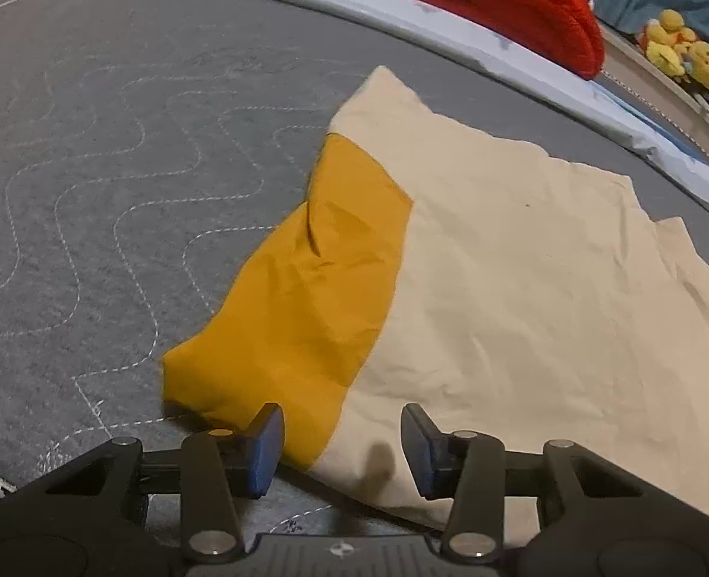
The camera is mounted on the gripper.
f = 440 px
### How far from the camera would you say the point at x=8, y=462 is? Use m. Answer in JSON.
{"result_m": 0.146}

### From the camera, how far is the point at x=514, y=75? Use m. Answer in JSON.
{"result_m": 0.676}

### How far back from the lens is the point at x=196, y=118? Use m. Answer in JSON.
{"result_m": 0.340}

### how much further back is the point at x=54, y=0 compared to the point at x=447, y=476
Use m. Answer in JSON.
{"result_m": 0.345}

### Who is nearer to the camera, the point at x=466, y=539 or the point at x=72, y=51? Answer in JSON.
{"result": "point at x=466, y=539"}

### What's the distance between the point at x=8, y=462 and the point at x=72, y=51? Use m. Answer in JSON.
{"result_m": 0.441}

